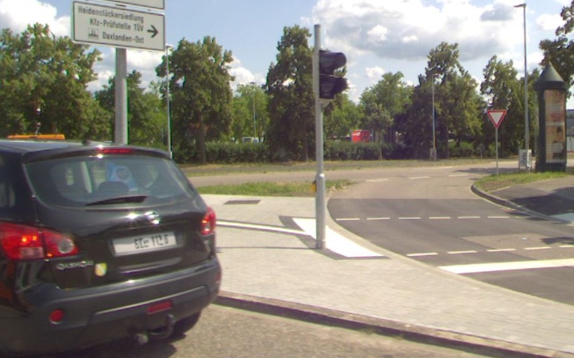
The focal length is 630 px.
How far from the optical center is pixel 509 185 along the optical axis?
73.3 feet

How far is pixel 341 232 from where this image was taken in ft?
40.0

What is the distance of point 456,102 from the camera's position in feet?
223

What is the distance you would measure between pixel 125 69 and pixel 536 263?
49335 millimetres

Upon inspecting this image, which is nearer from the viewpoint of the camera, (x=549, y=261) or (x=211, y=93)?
(x=549, y=261)

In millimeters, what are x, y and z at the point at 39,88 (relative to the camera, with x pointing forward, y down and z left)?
(43436, -5693, 15733)

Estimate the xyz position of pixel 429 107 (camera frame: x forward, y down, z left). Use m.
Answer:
(66.44, -7.31, -15.34)

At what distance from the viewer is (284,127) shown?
56.1 m

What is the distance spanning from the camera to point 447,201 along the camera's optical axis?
18035mm

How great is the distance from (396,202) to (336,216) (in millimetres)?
3715

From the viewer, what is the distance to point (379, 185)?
83.8 ft

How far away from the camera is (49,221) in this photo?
399 centimetres

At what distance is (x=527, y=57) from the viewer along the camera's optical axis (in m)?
31.7

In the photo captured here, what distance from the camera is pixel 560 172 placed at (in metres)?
27.0

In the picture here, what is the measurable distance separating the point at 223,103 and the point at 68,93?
10912mm

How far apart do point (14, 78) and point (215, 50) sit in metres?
13.7

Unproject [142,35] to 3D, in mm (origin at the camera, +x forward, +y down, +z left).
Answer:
(13614, -2876, 2941)

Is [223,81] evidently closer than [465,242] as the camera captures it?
No

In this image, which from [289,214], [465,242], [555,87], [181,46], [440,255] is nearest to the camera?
[440,255]

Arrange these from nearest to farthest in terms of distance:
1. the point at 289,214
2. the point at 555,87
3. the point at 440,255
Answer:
1. the point at 440,255
2. the point at 289,214
3. the point at 555,87

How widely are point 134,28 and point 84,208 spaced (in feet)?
33.0

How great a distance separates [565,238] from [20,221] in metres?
9.76

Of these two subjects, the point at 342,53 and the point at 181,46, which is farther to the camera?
the point at 181,46
